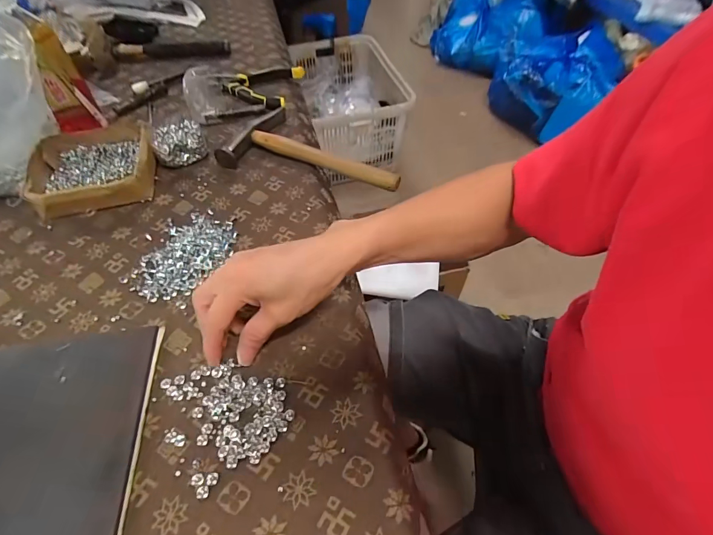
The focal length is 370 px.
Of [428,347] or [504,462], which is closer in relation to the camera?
[504,462]

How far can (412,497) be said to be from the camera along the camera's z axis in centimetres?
27.7

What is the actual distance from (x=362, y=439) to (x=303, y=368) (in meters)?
0.080

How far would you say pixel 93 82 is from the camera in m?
0.637

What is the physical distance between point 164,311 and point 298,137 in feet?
1.038

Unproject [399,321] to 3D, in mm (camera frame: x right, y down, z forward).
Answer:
(57, 71, 487)

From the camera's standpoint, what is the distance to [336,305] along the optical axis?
371mm

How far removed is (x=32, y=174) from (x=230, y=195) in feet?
0.774

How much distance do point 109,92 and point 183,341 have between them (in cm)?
52.8

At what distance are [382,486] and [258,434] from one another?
0.106m

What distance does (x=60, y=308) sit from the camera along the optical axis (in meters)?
0.375

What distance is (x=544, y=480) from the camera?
0.379 meters

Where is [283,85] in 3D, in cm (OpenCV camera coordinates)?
(-12.5, -31.0, 62.6)

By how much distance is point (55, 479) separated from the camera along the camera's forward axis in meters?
0.278

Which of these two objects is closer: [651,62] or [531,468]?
[651,62]

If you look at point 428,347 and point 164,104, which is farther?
point 164,104

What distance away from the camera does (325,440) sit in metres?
0.295

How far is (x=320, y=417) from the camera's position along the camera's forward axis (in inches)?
12.08

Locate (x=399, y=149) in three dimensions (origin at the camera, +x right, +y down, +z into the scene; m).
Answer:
(0.186, -0.505, 1.575)

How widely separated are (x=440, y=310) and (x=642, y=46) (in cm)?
191.6

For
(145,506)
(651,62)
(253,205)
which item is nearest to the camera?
(651,62)

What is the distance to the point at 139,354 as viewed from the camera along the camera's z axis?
342 millimetres

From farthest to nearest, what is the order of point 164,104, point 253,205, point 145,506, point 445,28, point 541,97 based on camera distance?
point 445,28, point 541,97, point 164,104, point 253,205, point 145,506
